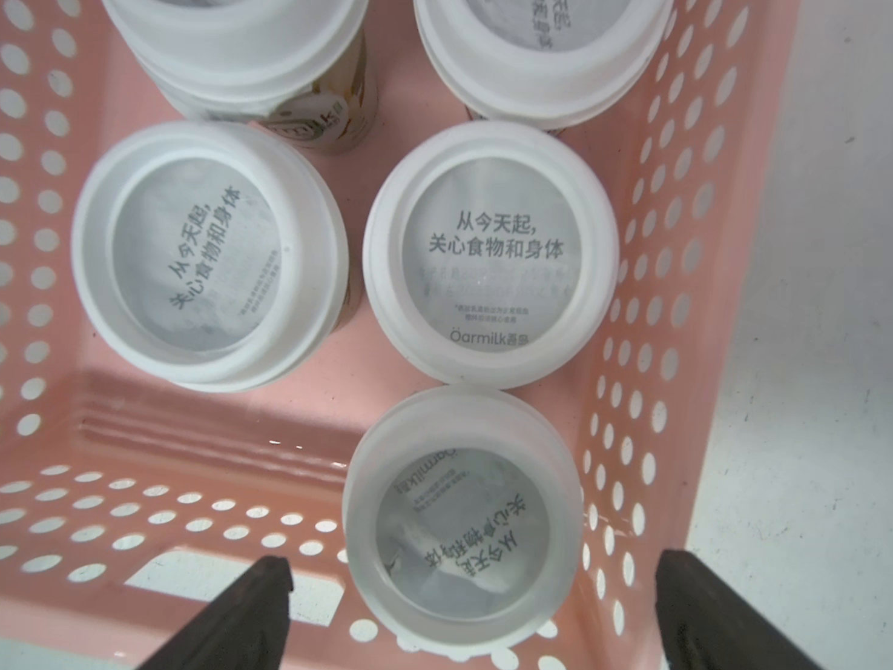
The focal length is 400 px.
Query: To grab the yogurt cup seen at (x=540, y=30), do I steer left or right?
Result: Going by the photo, right.
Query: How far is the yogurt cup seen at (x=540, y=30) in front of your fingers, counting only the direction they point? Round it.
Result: Around 3 in forward.
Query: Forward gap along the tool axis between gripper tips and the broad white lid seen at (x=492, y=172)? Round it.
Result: Close to 2 in.
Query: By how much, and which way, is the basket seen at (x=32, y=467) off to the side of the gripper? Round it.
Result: 7 in to the left or so.
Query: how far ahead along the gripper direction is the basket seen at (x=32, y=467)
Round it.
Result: 3 in ahead.
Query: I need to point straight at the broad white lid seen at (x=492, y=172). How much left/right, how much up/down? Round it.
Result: Move the gripper 0 in to the right and 3 in up.
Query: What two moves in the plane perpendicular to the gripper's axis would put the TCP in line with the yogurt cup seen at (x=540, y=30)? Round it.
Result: The alignment correction needed for the yogurt cup seen at (x=540, y=30) in the end effector's frame is 1 in to the right and 4 in up.
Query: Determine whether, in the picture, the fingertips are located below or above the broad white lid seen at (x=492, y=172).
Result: In the picture, the fingertips are below the broad white lid seen at (x=492, y=172).
